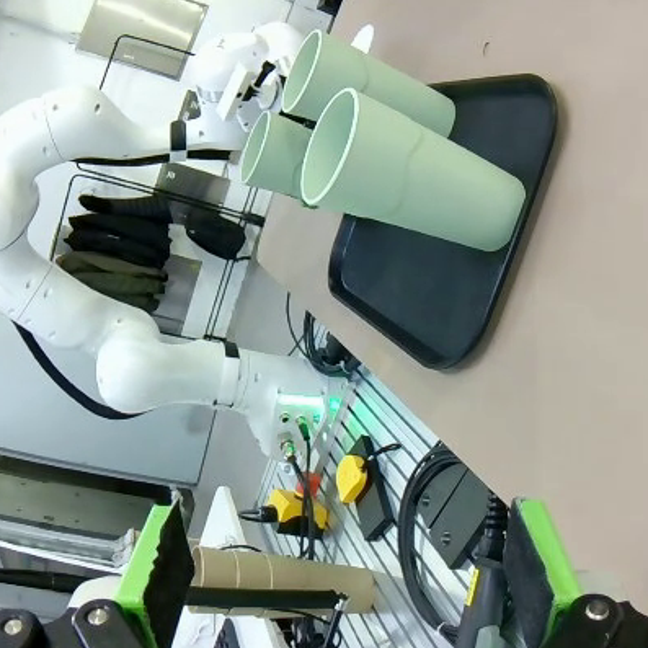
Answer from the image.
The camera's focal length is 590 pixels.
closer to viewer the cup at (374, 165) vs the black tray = the cup
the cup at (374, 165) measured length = 169 mm
